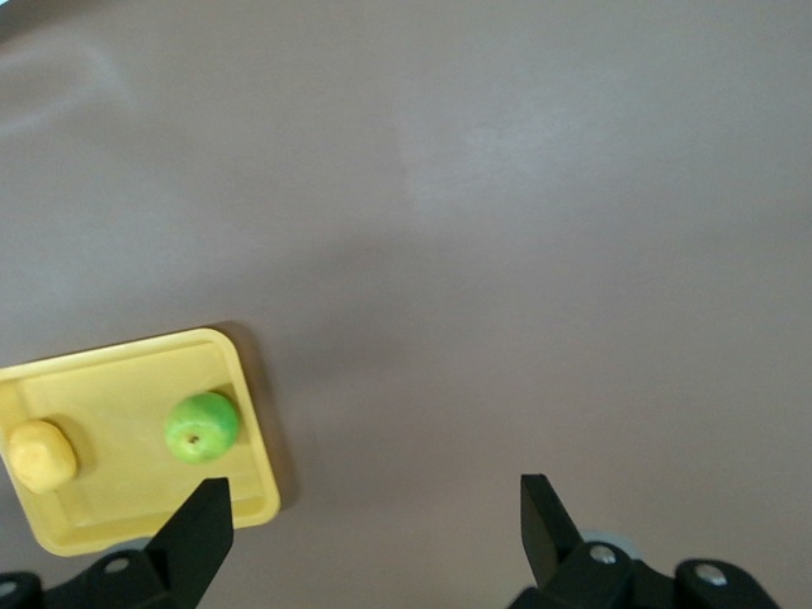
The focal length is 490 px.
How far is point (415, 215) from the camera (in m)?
0.56
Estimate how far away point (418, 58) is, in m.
0.52
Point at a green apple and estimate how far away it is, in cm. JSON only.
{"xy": [201, 425], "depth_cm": 55.3}
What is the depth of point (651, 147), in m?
0.53
